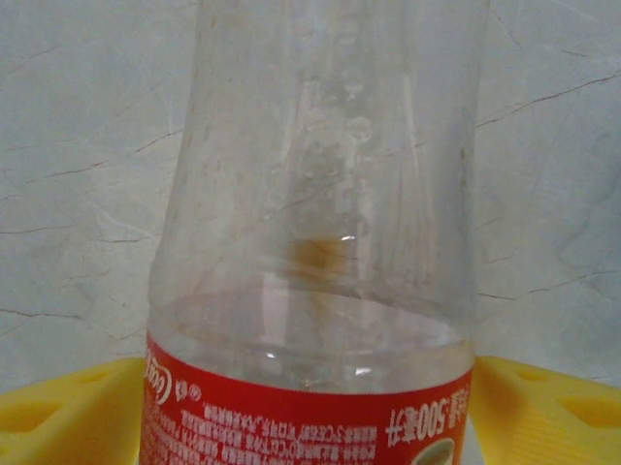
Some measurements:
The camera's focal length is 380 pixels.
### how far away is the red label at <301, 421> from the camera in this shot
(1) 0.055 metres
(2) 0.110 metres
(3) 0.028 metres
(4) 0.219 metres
1

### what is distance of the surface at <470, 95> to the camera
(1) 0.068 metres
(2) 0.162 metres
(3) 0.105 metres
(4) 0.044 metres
3

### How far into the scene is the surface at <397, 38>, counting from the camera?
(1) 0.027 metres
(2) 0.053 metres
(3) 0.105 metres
3

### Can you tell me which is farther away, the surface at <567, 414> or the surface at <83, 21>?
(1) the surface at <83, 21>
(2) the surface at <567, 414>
1

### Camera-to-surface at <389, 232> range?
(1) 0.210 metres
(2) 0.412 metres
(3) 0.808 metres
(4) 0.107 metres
4

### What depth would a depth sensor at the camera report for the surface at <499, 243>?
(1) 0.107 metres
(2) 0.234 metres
1

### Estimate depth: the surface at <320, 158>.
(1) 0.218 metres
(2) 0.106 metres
2

